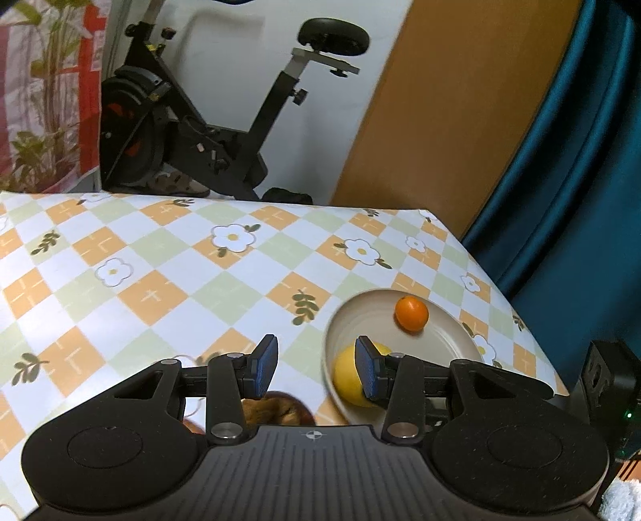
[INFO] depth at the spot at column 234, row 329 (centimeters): 27.4
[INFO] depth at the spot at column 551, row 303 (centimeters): 42.2
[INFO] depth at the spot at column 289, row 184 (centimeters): 126.5
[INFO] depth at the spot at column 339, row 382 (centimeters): 23.3
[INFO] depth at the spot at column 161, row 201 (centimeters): 37.7
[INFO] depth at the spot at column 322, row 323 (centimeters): 31.0
